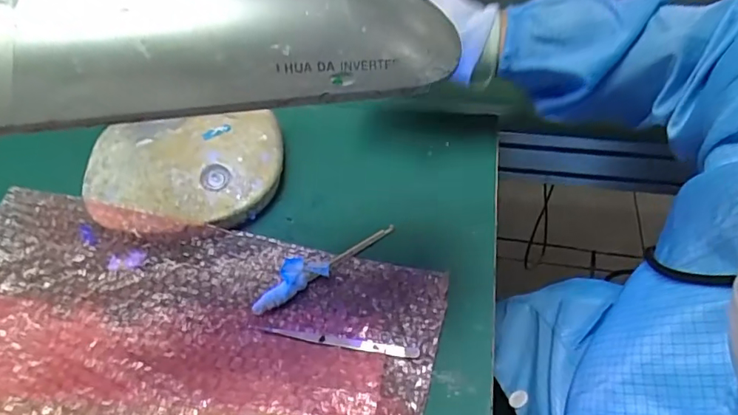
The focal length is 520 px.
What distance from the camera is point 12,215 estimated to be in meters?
0.508

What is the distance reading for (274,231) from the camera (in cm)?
49.7

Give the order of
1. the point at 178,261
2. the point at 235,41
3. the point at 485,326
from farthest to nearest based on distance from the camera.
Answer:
the point at 178,261
the point at 485,326
the point at 235,41

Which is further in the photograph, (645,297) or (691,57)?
(691,57)

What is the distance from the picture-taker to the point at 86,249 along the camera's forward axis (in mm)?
483

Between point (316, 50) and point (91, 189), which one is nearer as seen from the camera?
point (316, 50)

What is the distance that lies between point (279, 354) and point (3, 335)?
0.223 metres

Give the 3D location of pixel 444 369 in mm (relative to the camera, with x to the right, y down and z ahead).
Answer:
(58, 125, 396)

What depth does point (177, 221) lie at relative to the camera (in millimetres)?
477

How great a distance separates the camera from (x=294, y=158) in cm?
54.2

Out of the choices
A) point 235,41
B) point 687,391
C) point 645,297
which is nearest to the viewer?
point 235,41

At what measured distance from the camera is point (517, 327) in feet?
1.983

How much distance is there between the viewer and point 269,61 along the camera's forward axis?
0.805ft

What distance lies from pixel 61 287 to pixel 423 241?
1.083ft

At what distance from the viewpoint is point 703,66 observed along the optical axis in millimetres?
411

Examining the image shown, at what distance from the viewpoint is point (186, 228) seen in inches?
18.68

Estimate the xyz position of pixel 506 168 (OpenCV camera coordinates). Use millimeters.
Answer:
(164, -46, 616)

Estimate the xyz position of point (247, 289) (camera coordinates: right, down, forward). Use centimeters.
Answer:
(-10.7, 7.3, 45.4)

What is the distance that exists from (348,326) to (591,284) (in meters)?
0.326

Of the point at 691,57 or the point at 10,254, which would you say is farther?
the point at 10,254

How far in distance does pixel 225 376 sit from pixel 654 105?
0.417m

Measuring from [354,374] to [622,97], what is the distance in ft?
1.078

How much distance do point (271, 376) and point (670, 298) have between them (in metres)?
0.270
